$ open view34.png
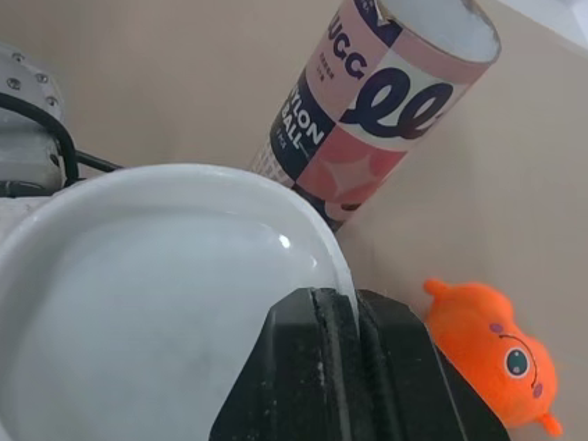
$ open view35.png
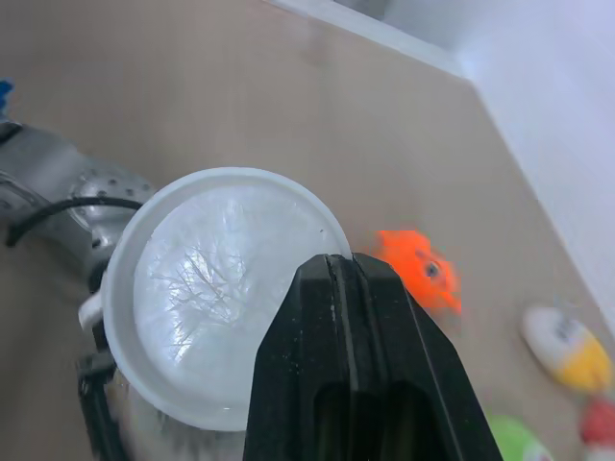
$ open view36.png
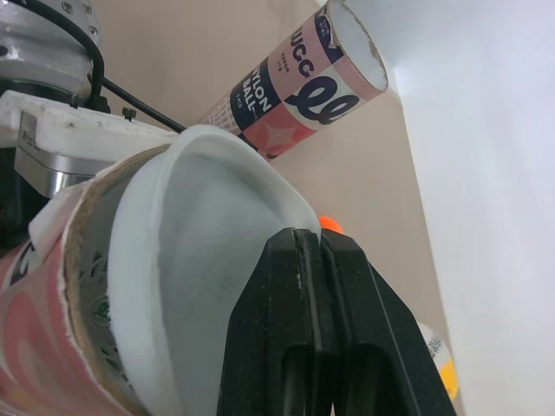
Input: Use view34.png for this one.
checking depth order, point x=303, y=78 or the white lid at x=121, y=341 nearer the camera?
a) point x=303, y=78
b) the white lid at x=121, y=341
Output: b
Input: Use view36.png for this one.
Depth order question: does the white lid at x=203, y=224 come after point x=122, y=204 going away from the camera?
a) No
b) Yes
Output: b
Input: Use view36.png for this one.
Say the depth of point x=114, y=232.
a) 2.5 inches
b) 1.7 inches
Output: a
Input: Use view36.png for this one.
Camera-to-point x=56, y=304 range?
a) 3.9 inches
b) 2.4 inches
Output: b
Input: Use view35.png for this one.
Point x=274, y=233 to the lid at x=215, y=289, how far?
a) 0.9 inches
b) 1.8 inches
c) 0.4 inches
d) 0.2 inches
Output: a
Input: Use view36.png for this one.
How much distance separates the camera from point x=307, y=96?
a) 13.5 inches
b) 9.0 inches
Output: b
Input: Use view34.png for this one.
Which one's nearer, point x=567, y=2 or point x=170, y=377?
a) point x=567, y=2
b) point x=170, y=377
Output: b
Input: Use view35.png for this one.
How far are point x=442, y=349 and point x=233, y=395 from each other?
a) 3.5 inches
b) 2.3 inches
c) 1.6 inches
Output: b
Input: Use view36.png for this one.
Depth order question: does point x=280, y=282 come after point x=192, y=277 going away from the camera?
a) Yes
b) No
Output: b
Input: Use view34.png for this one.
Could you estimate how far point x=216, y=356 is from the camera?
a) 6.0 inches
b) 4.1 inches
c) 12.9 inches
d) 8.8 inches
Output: b
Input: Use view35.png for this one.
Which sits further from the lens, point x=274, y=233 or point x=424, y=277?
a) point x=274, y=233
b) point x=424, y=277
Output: b
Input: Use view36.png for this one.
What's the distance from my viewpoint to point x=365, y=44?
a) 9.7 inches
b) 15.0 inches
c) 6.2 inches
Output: a
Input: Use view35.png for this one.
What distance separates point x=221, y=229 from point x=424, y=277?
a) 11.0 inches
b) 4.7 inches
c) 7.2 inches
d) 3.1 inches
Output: a
